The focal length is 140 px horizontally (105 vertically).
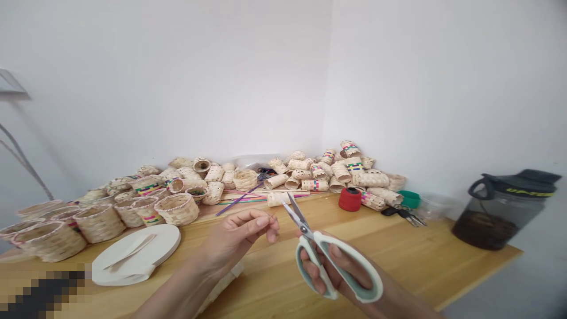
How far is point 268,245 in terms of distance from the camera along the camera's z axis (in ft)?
1.067

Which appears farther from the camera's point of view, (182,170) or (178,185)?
(182,170)

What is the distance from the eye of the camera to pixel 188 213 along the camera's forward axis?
0.426 metres

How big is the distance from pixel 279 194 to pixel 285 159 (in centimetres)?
38.9

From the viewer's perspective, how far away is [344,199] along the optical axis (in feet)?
1.567

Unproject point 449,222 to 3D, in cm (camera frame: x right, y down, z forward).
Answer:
(48.1, 23.6, 40.1)

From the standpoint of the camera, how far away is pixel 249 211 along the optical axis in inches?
8.25

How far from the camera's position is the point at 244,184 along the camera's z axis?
581mm

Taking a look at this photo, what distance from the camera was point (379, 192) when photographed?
0.507 meters

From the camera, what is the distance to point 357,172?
0.572m

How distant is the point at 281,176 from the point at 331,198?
24.4cm

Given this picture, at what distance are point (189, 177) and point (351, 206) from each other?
0.644 metres

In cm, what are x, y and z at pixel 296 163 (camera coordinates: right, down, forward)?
(7.3, 2.3, 69.1)

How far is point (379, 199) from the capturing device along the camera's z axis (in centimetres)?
45.9

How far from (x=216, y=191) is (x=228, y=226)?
393 millimetres

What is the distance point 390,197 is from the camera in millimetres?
474

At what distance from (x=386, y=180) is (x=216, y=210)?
0.637 m

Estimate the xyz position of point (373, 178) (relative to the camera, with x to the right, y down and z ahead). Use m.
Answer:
(0.332, 0.089, 0.508)

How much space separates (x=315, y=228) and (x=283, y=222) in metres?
0.095
